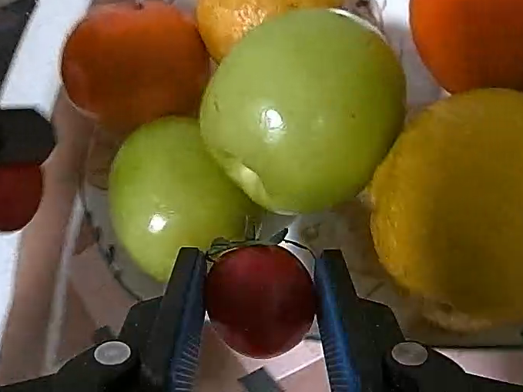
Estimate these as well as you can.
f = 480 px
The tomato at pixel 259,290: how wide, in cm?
2.7

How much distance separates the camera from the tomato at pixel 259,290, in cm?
11.0

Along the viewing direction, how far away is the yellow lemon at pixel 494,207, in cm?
8.9

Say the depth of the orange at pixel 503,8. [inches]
4.6

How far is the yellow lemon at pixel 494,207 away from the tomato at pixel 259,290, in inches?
2.2

